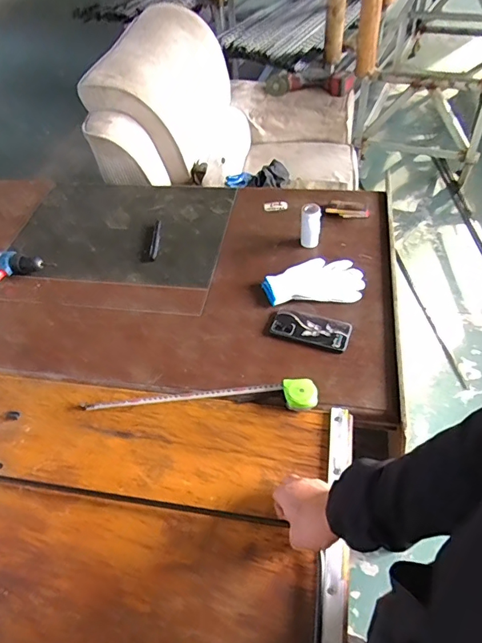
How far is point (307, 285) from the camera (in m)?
0.986
